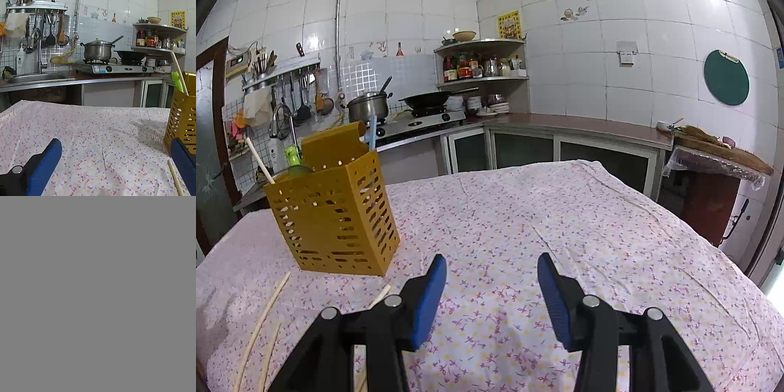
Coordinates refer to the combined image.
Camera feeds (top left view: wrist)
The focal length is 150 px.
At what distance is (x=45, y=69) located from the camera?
51.09 inches

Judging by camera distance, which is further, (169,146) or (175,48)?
(175,48)

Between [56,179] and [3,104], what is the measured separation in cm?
77.8

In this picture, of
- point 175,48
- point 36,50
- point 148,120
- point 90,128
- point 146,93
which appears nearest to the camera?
point 90,128

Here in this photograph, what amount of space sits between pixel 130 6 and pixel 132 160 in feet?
6.456

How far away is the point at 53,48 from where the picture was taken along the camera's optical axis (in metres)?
1.306

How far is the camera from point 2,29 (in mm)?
978

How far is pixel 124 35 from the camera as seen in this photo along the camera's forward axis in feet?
5.676

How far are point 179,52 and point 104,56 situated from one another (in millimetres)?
1093

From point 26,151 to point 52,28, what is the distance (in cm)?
125.1

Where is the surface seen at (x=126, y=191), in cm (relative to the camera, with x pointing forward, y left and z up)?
(17.3, -3.7, -13.1)

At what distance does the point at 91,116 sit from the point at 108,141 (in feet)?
0.442

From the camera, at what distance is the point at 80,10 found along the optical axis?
135.6 cm

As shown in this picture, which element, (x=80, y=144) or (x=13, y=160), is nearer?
(x=13, y=160)

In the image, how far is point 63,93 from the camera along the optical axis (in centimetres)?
103.7

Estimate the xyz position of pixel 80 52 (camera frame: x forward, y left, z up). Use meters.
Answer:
(1.493, 0.188, 0.483)

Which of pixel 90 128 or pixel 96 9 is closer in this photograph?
pixel 90 128

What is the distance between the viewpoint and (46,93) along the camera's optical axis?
3.087 feet

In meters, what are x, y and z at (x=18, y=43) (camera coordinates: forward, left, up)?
(1.155, 0.758, 0.503)

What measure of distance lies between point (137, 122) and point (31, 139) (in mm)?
270

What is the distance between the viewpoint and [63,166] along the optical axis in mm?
219

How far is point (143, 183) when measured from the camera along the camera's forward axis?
0.611ft

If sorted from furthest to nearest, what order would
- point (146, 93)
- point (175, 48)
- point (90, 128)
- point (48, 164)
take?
1. point (175, 48)
2. point (146, 93)
3. point (90, 128)
4. point (48, 164)
